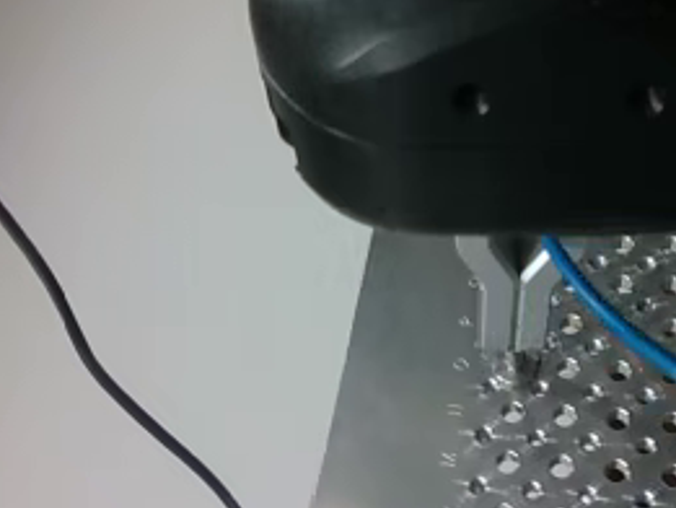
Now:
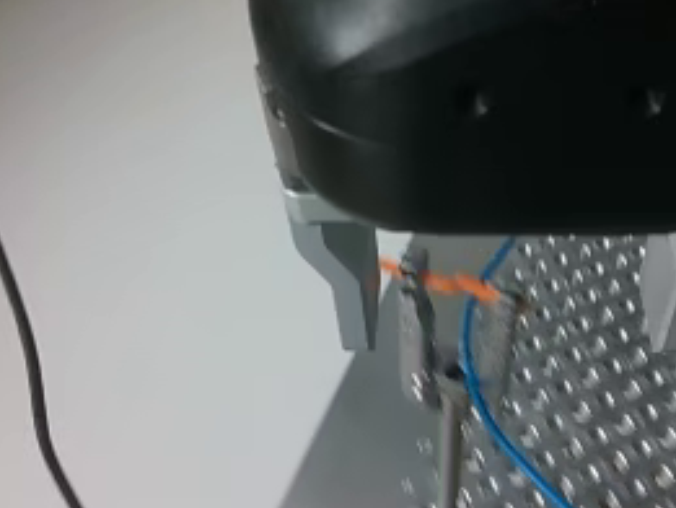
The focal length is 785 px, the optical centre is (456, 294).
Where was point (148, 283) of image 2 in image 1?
[150, 196]
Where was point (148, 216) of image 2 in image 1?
[128, 129]
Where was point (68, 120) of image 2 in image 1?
[17, 55]
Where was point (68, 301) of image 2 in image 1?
[77, 235]
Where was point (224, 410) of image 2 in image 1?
[264, 300]
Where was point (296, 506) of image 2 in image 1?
[362, 371]
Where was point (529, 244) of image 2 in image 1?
hidden
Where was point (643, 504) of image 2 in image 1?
out of view
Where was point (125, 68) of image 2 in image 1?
out of view
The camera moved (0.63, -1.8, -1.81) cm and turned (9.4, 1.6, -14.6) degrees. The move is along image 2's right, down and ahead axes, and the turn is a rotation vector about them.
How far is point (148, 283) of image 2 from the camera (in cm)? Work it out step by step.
Same point in image 1: (150, 196)
Lens distortion: small
Without the rotation = (150, 196) rotated by (-9.4, -1.6, 14.6) degrees = (148, 247)
Parallax in y = 247 - 283 = -36 px
Pixels from centre = 247 - 294 = -47 px
Depth = (focal length * move down - pixels from centre * move ahead) / parallax = (785 * (-1.8) - (-47) * (-1.81)) / (-36) = (-1413 - 85.07) / (-36) = -1498.07 / (-36) = 41.6 cm
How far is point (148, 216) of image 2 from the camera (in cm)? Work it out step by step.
Same point in image 1: (128, 129)
Lens distortion: small
Without the rotation = (128, 129) rotated by (-9.4, -1.6, 14.6) degrees = (147, 180)
Parallax in y = 180 - 216 = -36 px
Pixels from centre = 180 - 294 = -114 px
Depth = (focal length * move down - pixels from centre * move ahead) / parallax = (785 * (-1.8) - (-114) * (-1.81)) / (-36) = (-1413 - 206.34) / (-36) = -1619.34 / (-36) = 45.0 cm
